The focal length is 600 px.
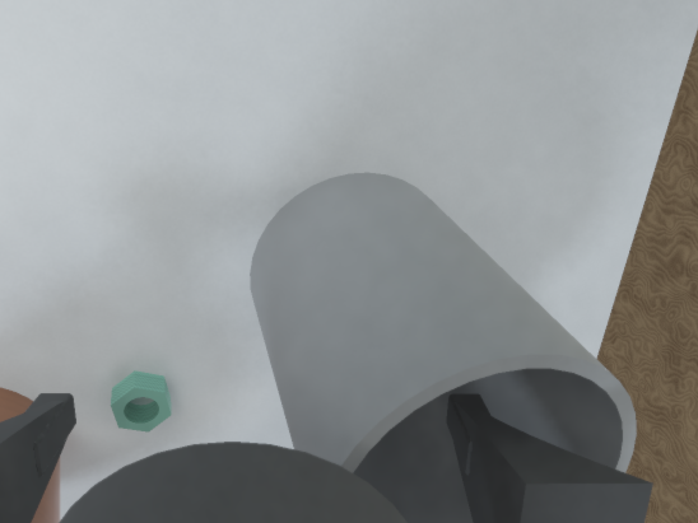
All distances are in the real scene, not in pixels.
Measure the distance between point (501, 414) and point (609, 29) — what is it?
0.375 ft

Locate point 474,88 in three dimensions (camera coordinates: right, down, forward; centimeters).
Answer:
(3.6, -4.9, 17.2)

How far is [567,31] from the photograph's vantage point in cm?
17.2

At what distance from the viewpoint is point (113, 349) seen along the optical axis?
0.179m

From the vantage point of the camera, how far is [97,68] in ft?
0.467

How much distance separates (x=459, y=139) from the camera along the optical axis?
17.8 centimetres

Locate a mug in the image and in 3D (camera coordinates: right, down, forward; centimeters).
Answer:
[412, 335], at (1.1, 1.3, 10.8)

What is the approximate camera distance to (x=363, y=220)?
0.147 m

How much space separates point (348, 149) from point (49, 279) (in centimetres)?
9.0

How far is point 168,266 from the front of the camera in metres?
0.171

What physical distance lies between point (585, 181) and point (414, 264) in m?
0.100

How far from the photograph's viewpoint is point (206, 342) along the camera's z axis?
187mm

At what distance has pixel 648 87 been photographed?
0.618ft

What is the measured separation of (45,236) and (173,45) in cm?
6.1

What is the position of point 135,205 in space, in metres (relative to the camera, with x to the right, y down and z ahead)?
(-0.057, -0.015, 0.160)

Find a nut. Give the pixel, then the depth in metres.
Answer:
[140, 412], 0.188 metres
